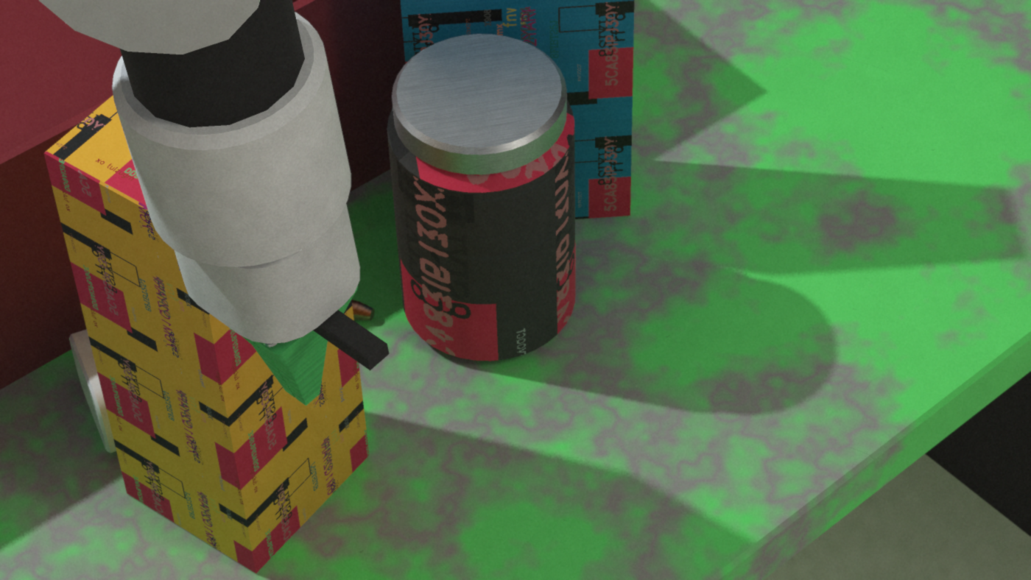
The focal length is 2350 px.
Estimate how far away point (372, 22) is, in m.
1.018
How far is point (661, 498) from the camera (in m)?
0.957
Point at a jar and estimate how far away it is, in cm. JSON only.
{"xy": [484, 196], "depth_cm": 92.5}
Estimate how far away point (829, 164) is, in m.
1.083
